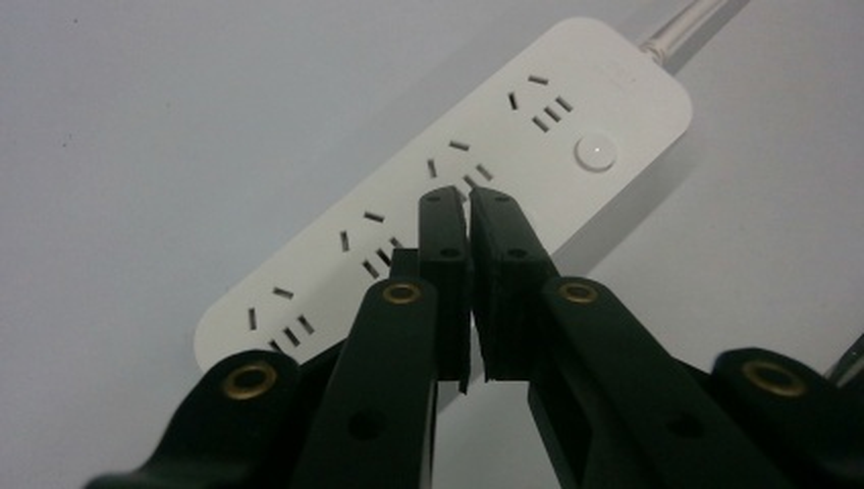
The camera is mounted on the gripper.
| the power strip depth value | 17 cm |
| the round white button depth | 16 cm |
